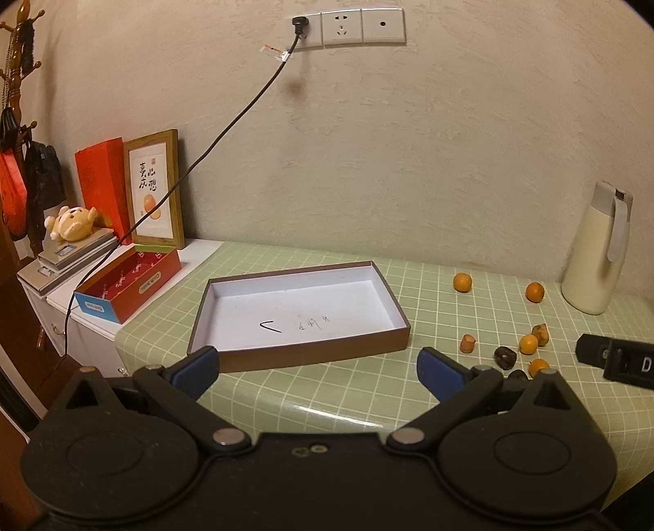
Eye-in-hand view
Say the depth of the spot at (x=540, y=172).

49.7 centimetres

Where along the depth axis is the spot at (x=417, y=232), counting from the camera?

67.0 centimetres

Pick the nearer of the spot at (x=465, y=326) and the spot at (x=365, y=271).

The spot at (x=465, y=326)

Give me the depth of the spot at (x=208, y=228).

86.3 centimetres

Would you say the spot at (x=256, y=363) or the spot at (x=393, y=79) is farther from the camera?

The spot at (x=393, y=79)

